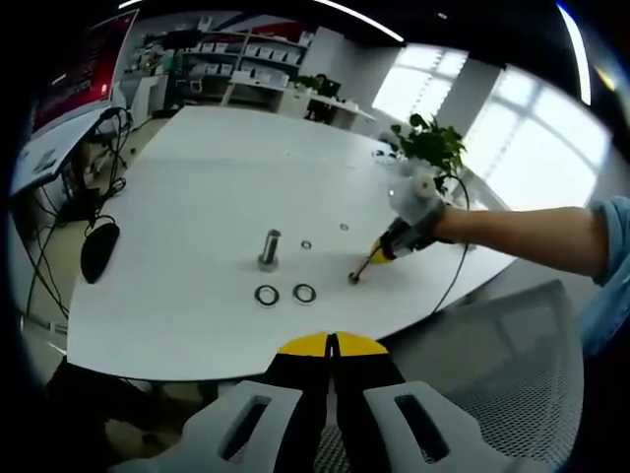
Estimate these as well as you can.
is the camera less than 100 centimeters away from the spot at (448, 94)
Reply YES or NO.
Answer:
NO
Camera distance of the spot at (251, 72)?
Answer:
Approx. 353 centimeters
At what distance from the camera does the spot at (366, 82) appear?
Answer:
Approx. 374 centimeters
How far back from the lens is the spot at (287, 298)?
Answer:
Approx. 29 centimeters
Looking at this photo, what's the depth of the spot at (275, 330)?
Answer:
Approx. 25 centimeters
